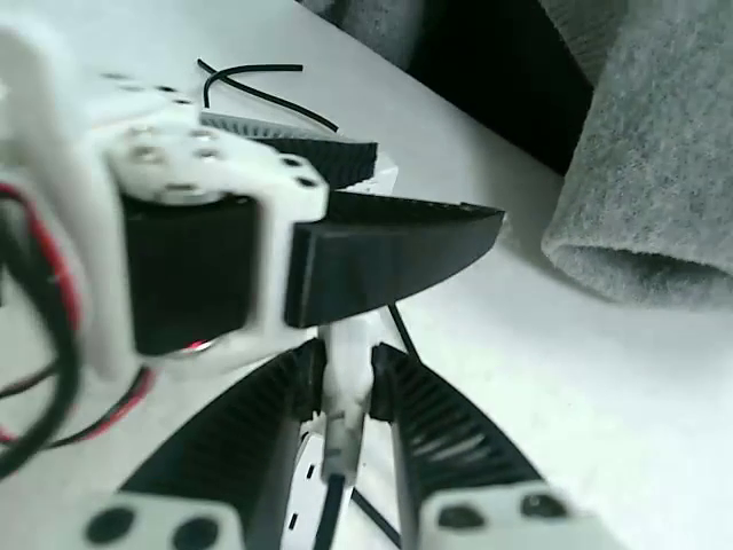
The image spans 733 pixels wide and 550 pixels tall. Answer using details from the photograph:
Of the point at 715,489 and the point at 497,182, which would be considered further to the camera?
the point at 497,182

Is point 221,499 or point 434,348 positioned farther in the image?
point 434,348

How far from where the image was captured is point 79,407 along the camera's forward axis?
271 millimetres

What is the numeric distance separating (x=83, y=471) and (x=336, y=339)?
19.2 centimetres

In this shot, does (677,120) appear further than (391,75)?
No

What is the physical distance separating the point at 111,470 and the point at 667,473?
31.1 centimetres

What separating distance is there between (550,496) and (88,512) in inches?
2.66

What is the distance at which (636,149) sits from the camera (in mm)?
292

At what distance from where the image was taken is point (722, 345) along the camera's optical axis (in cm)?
38.3

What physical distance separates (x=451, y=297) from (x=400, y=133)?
178mm

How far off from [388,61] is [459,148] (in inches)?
5.96

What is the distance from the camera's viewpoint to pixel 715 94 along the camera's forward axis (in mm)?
258

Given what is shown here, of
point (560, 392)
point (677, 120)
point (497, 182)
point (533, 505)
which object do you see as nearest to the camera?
point (533, 505)

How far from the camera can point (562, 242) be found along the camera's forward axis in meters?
0.340

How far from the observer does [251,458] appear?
0.090 meters

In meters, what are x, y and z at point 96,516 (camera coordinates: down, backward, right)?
(0.034, -0.073, -0.037)

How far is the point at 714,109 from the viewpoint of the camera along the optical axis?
260 millimetres

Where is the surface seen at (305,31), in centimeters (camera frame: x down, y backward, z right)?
(-24.5, -53.9, -5.6)

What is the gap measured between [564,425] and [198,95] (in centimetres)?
37.7

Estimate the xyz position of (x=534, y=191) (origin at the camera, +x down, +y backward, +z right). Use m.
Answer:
(-0.067, -0.450, 0.150)

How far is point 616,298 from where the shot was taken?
36.4 centimetres

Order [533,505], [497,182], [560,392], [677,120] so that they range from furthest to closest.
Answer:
[497,182]
[560,392]
[677,120]
[533,505]

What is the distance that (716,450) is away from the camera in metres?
0.329
